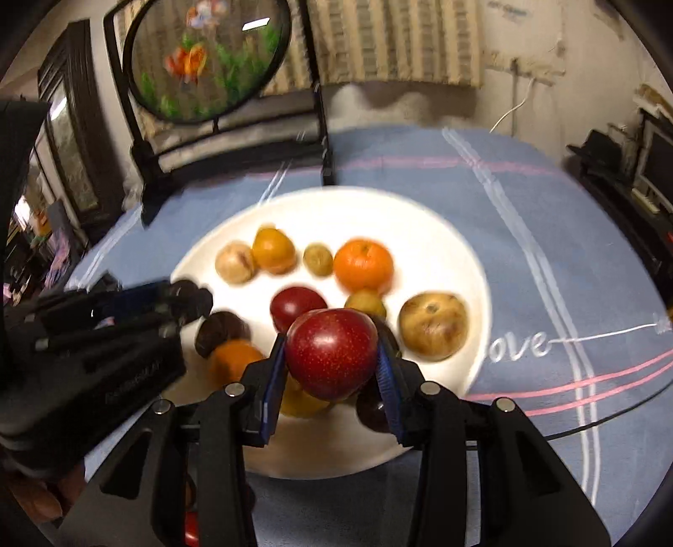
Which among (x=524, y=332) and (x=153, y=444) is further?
(x=524, y=332)

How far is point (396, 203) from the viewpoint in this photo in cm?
23.3

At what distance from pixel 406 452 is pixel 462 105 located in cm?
106.9

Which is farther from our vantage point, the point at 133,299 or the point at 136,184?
the point at 136,184

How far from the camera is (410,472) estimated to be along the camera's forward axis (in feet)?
0.36

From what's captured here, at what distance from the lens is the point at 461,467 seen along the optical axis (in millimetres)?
42

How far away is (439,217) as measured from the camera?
25.2 cm

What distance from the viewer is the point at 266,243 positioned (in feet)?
0.69

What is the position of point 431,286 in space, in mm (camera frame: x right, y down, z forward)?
(75, 9, 188)

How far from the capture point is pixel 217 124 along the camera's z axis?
1.094 feet

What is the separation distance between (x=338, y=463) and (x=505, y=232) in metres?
0.25

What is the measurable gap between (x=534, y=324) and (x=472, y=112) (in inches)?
38.21

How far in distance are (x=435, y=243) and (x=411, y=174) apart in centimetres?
16.3

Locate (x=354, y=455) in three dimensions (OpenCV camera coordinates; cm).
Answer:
(1.0, 8.8, 10.3)

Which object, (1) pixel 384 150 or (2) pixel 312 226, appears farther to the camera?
(1) pixel 384 150

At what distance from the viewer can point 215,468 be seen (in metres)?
0.04

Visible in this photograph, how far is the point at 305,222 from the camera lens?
26.0 centimetres

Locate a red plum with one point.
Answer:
(332, 354)
